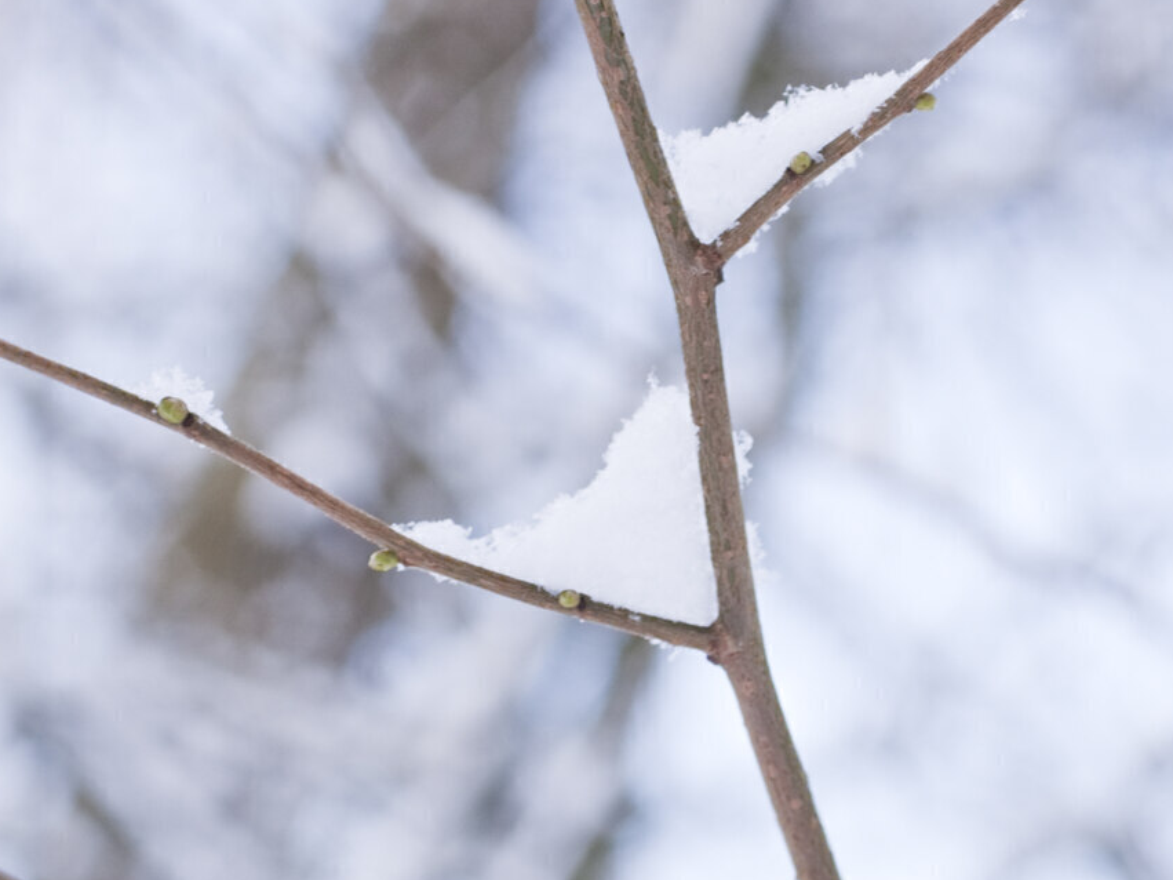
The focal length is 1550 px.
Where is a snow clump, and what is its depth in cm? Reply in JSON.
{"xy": [615, 524], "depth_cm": 19.7}
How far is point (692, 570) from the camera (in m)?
0.20
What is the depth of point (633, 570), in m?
0.20
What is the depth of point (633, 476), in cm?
20.0
